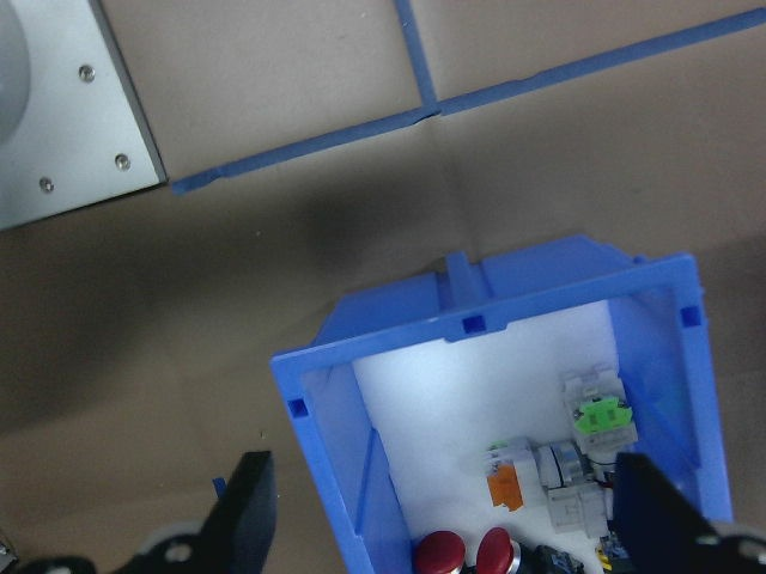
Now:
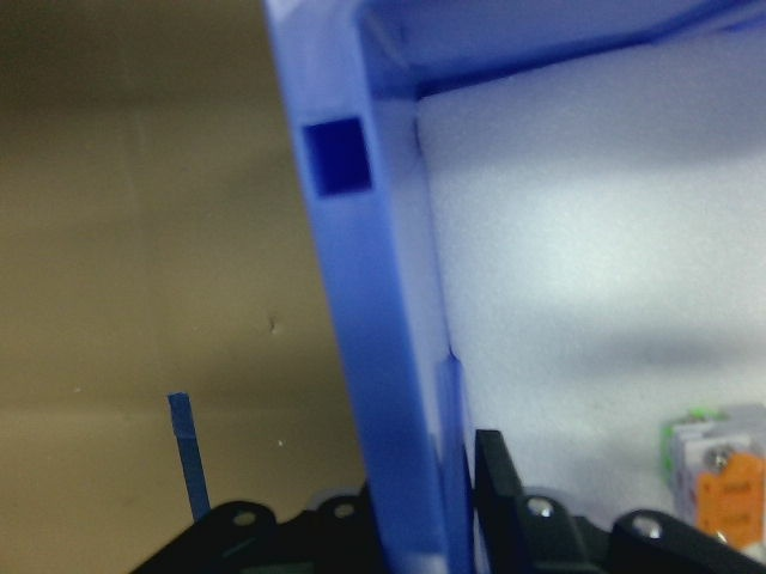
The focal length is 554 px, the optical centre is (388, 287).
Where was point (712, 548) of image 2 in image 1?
on the gripper
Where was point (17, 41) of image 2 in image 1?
[129, 318]
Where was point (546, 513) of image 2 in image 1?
on the gripper
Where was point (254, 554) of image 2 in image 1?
on the gripper
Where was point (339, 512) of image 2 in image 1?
on the gripper
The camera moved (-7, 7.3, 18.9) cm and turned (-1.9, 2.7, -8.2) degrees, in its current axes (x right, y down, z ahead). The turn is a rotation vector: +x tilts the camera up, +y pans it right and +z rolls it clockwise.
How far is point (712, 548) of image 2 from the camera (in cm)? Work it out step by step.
In image 1: it moves with the camera, so can't triangulate
Depth by eye ≈ 9.7 cm
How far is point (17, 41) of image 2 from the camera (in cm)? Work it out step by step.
In image 1: (129, 318)
Lens distortion: small
Without the rotation = (129, 318) rotated by (1.9, -2.7, 8.2) degrees = (96, 260)
Parallax in y = 260 − 41 = 219 px
Pixels from centre = 260 − 287 = -27 px
Depth = (focal length × move down − pixels from centre × move ahead) / parallax = (554 × 7.3 − (-27) × 18.9) / 219 = (4044.2 − (-510.3)) / 219 = 4554.5 / 219 = 20.8 cm
